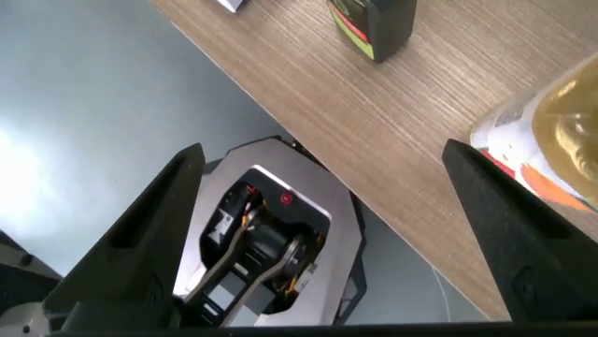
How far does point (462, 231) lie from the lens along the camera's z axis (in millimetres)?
236

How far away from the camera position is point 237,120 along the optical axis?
1063 millimetres

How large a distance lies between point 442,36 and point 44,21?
169.7 centimetres

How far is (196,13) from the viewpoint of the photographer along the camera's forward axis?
0.306 m

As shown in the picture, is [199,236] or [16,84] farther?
[16,84]

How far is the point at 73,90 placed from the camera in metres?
1.261

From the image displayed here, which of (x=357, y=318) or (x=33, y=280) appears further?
(x=357, y=318)

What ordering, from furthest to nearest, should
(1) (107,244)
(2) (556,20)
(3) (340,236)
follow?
(3) (340,236) > (2) (556,20) > (1) (107,244)

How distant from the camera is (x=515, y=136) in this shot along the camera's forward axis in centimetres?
13.5

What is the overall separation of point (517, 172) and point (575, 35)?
0.142 metres

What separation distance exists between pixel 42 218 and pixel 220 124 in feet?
3.090

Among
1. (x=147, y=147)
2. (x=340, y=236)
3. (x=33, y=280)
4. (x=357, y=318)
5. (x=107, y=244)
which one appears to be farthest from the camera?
(x=147, y=147)

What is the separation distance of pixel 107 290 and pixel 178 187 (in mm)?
38

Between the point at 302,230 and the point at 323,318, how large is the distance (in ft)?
0.770

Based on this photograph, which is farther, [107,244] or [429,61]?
[429,61]

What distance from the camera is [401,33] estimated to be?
0.216m

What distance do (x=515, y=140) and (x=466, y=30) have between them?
0.140 m

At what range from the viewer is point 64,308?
0.201ft

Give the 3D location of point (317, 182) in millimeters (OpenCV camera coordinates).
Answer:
(47, 37, 754)

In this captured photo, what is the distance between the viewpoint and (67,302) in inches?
2.45

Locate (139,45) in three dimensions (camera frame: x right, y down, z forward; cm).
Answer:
(-61.7, -47.4, 118.3)

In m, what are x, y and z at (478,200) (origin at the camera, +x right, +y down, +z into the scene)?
(0.058, 0.011, 0.098)

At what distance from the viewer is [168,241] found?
0.288 feet
